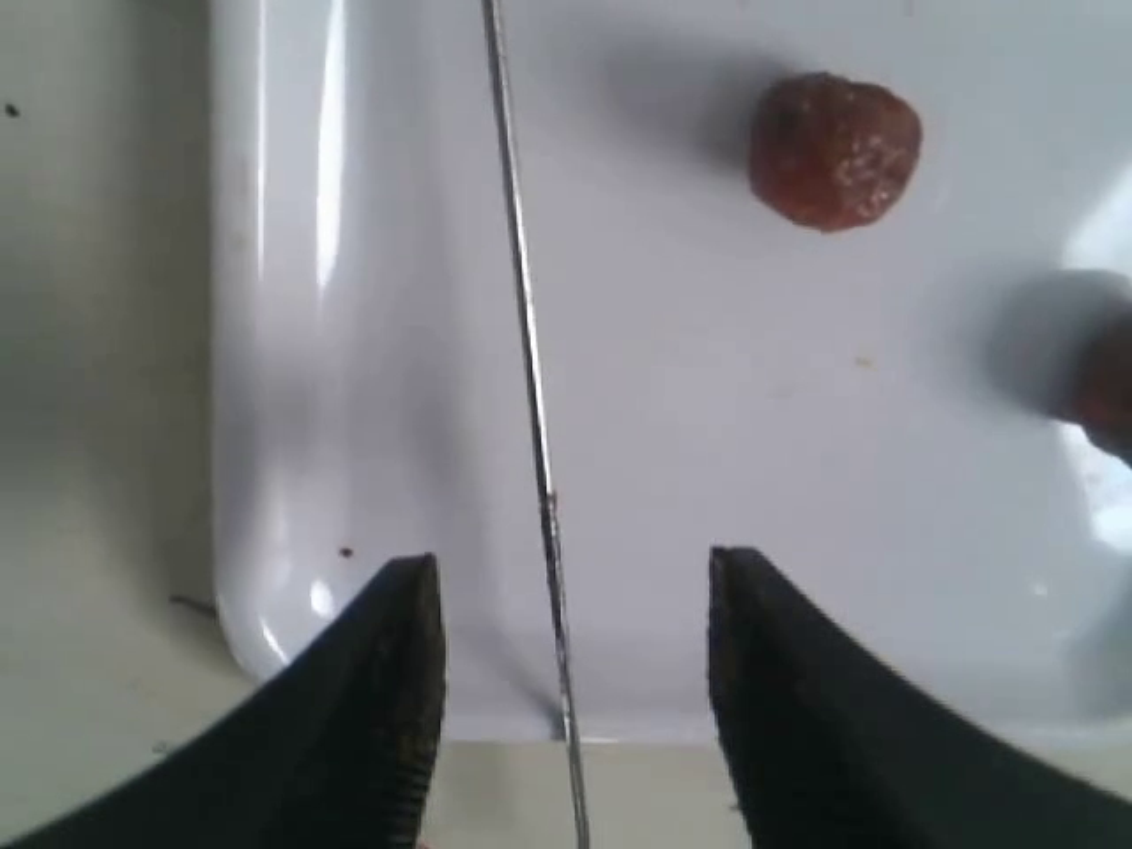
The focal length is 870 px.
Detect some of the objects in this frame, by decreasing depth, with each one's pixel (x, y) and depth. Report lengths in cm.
1. white tray: [848, 411], 14.5 cm
2. reddish brown lump: [830, 152], 11.3 cm

